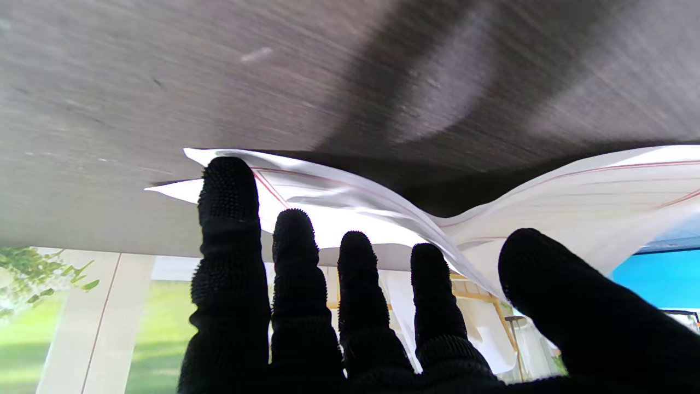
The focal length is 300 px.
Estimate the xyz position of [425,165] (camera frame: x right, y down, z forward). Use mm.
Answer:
(24, -10, 107)

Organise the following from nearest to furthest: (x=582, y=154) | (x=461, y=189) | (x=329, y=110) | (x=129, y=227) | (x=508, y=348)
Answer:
(x=329, y=110) < (x=582, y=154) < (x=461, y=189) < (x=129, y=227) < (x=508, y=348)

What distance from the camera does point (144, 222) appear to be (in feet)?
0.707

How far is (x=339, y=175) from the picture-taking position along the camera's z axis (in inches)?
4.34

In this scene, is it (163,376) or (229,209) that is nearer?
(229,209)

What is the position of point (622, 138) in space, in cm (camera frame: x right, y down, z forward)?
(7.8, -1.6, 8.7)

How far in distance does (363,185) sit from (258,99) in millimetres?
52

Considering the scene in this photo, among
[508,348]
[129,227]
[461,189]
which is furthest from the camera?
[508,348]

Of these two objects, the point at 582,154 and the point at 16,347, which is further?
the point at 16,347

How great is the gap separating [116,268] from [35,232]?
0.154 m

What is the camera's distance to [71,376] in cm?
34.5

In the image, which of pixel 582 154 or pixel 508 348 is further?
pixel 508 348

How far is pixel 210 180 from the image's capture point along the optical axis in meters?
0.083

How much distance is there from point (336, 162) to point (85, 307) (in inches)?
18.02

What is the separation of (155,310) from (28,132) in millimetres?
399

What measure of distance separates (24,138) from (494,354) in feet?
2.525

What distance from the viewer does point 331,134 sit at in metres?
0.088

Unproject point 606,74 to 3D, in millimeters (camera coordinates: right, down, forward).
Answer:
(53, -25, 62)

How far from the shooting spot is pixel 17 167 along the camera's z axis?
0.117 metres

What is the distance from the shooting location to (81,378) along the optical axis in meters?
0.347

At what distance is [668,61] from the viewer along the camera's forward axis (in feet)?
0.191

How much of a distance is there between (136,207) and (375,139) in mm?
161

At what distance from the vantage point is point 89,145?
9.8cm
